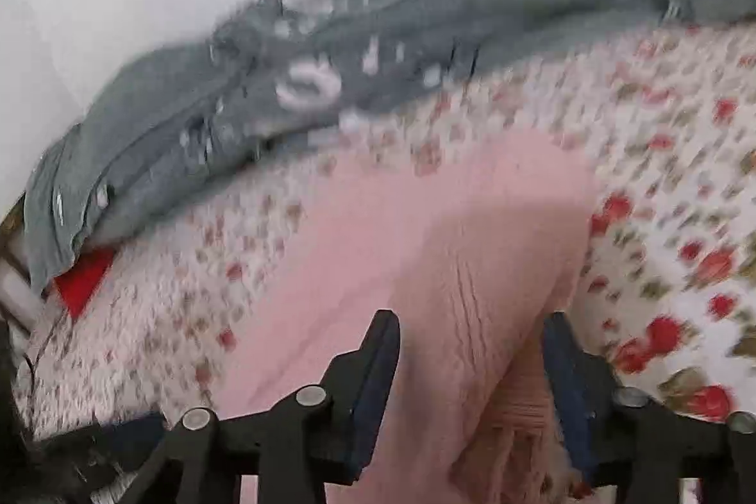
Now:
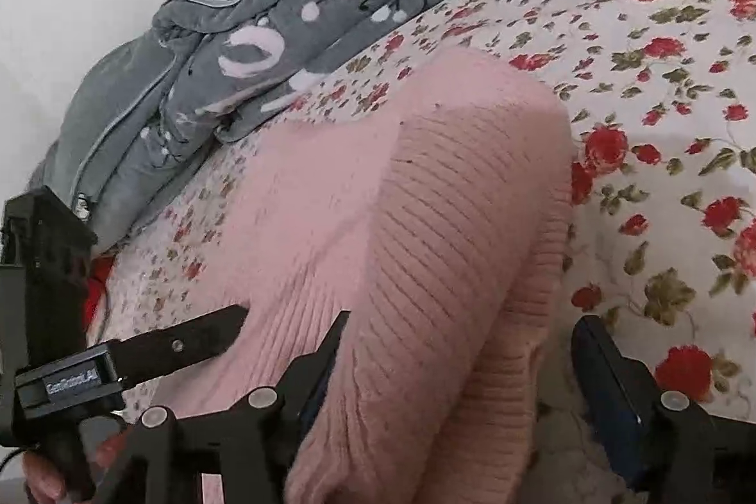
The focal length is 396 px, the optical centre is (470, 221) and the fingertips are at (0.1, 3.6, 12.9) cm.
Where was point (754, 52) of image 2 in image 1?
[723, 152]
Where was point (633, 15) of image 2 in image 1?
[642, 115]
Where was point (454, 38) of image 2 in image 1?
[500, 114]
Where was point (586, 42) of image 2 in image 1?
[607, 133]
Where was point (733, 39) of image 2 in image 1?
[710, 141]
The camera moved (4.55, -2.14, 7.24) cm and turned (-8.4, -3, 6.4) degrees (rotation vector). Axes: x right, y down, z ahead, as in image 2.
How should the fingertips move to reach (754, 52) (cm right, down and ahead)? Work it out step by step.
Same point in image 1: (723, 152)
Lens distortion: too large to triangulate
Depth: about 13.5 cm
Right of the camera: about 13.1 cm
Down from the camera: about -7.8 cm
From the fingertips = (right, down, depth) - fingertips = (13.1, -7.8, 13.5) - (0.1, 3.6, 12.9) = (13.0, -11.4, 0.6) cm
If I closed now, would that point be between the fingertips? no
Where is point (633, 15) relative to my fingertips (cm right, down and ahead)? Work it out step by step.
Same point in image 1: (642, 115)
Lens distortion: too large to triangulate
Depth: about 19.4 cm
Right of the camera: about 9.5 cm
Down from the camera: about -12.0 cm
From the fingertips = (right, down, depth) - fingertips = (9.5, -12.0, 19.4) - (0.1, 3.6, 12.9) = (9.4, -15.6, 6.5) cm
If I closed now, would that point be between the fingertips? no
